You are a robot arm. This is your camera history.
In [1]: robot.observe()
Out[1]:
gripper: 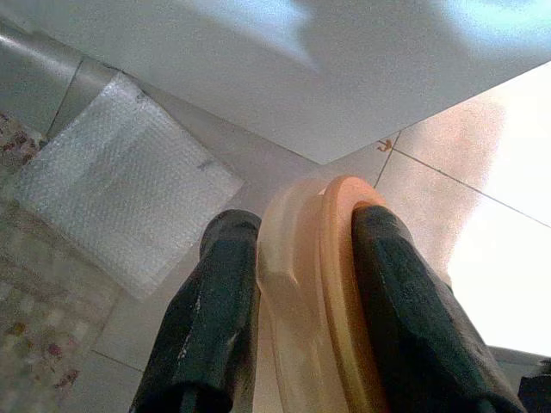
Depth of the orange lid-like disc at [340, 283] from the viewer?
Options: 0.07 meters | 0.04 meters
0.07 meters
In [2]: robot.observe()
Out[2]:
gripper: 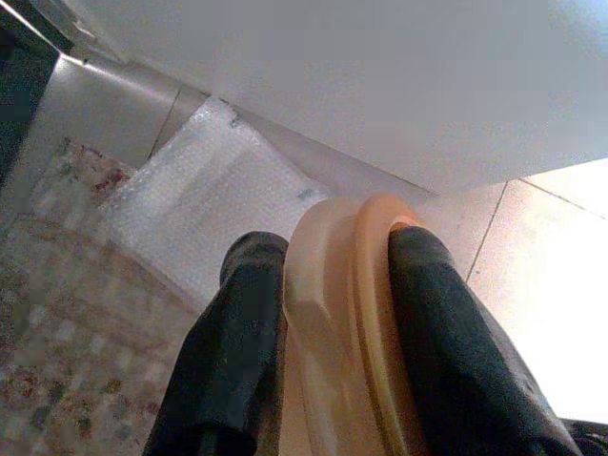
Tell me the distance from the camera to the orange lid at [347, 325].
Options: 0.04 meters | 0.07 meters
0.07 meters
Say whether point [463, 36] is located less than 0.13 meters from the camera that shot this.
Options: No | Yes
No
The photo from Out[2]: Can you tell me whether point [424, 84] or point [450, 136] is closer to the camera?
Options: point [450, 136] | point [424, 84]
point [424, 84]
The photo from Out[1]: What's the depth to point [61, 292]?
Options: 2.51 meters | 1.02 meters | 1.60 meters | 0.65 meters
0.65 meters
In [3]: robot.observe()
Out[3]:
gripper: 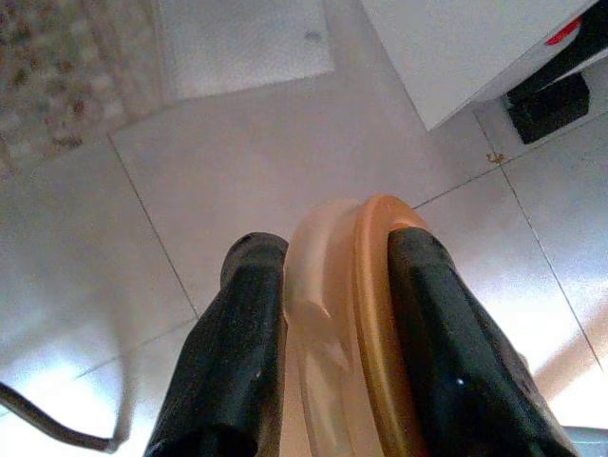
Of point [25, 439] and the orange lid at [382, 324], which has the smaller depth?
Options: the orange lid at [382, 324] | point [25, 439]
the orange lid at [382, 324]
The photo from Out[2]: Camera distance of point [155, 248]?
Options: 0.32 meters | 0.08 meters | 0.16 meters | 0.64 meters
0.64 meters
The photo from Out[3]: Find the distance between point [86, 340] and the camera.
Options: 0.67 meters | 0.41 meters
0.67 meters
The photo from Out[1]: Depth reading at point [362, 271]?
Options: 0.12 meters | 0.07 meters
0.07 meters
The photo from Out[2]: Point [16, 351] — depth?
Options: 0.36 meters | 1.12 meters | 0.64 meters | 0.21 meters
0.64 meters
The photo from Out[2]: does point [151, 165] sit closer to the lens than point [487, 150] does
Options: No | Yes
No
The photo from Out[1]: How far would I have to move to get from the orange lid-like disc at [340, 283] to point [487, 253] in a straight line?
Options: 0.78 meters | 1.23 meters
0.78 meters
